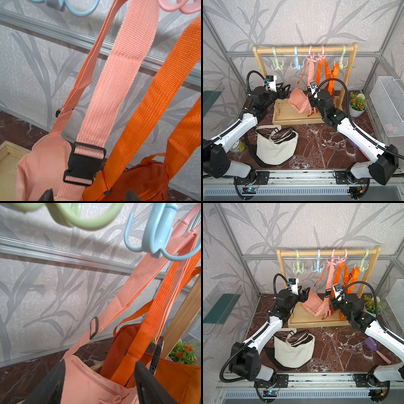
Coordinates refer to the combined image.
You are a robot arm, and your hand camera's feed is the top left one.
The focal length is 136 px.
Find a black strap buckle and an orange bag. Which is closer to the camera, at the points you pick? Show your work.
Black strap buckle: at (83, 165), depth ≈ 17.7 cm
Orange bag: at (135, 184), depth ≈ 35.6 cm
Depths: 17.7 < 35.6
Closer to the camera: black strap buckle
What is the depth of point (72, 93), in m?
0.213
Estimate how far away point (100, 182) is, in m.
0.266
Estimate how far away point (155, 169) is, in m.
0.336
